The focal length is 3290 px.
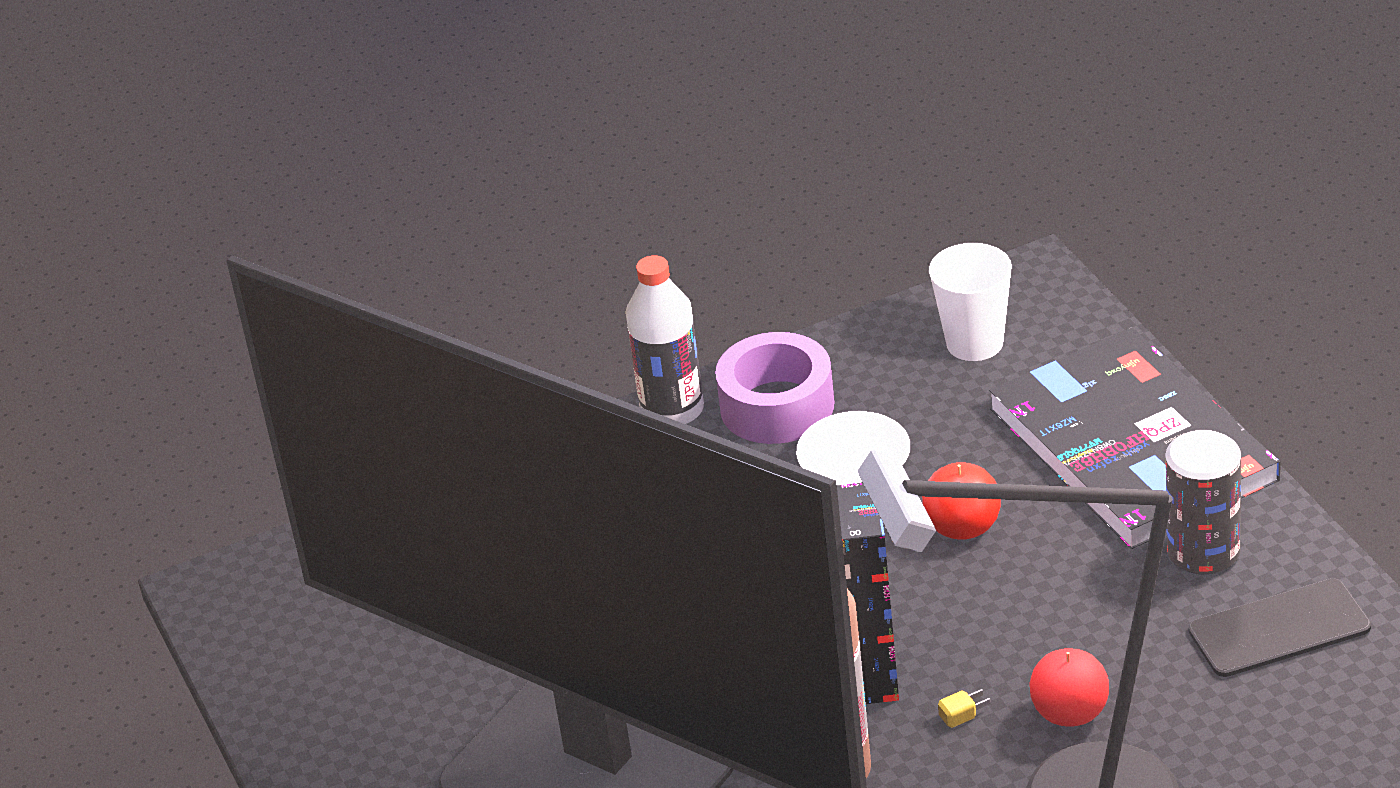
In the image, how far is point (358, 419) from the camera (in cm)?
272.6

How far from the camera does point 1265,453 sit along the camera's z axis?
304.8cm

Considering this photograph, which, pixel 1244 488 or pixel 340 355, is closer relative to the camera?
pixel 340 355

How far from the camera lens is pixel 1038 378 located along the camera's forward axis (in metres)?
3.16

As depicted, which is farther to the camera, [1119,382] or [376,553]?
[1119,382]

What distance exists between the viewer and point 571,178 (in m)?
4.84

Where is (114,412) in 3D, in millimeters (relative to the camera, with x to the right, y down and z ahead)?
(-805, 25, 4531)

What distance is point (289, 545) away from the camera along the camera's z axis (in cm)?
312.5

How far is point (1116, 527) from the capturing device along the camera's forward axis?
301.8cm

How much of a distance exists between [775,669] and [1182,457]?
51.3 cm

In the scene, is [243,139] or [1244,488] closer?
[1244,488]

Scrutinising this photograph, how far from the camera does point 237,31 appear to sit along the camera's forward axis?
524.3 centimetres

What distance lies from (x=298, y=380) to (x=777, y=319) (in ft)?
6.08

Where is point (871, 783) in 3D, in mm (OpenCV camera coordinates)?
(146, 333, 2813)

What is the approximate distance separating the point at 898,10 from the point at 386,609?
2425mm

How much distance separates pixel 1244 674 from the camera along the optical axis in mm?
2868

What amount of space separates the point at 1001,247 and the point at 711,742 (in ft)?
6.61

